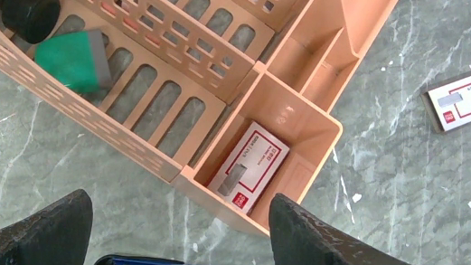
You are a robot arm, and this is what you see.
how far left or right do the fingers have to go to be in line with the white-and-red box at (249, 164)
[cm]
right 4.8
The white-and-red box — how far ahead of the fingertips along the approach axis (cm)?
10.6
